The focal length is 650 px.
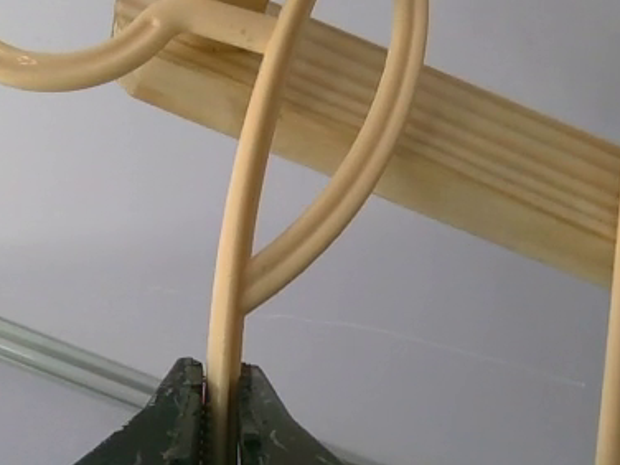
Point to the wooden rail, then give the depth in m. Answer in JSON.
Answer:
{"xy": [480, 152], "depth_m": 0.184}

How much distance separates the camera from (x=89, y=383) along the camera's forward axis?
62.0 centimetres

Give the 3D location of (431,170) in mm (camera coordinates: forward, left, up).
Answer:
(178, -32, 16)

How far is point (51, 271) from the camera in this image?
55.7cm

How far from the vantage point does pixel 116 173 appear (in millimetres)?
471

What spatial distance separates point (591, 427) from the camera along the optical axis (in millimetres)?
564

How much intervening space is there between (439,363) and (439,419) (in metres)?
0.08

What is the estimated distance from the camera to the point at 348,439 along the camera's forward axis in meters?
0.64

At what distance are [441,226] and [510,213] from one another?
0.27 meters

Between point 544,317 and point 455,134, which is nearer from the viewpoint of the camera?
point 455,134

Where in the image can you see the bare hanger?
[233, 292]

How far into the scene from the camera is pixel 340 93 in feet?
0.59

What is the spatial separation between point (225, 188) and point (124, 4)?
28.8 cm

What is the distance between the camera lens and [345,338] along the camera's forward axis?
0.54 metres

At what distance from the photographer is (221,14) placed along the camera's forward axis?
15.8cm

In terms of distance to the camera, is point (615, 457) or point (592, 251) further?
point (592, 251)

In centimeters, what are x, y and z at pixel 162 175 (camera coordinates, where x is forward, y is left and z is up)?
(46.4, 10.8, 4.1)

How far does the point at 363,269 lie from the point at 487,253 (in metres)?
0.09

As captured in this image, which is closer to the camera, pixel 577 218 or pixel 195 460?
pixel 195 460
